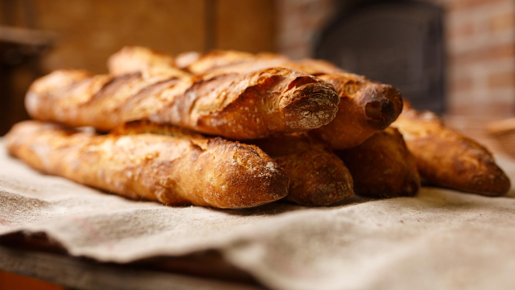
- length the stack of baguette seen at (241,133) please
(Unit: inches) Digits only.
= 19.7
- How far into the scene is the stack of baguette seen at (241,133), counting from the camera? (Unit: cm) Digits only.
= 50.7
